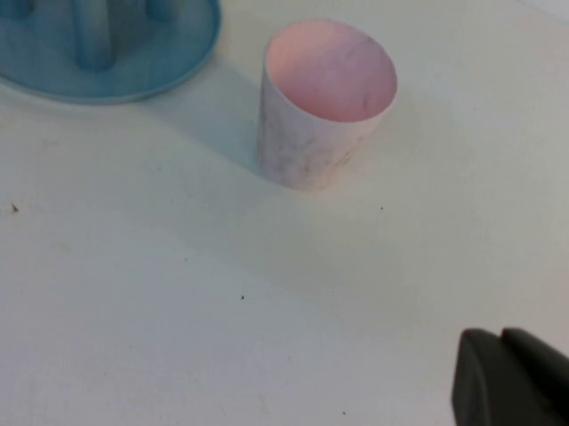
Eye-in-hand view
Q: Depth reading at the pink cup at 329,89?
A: roughly 353 millimeters
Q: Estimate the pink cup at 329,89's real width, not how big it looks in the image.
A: roughly 71 millimeters
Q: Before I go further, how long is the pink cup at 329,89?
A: roughly 102 millimeters
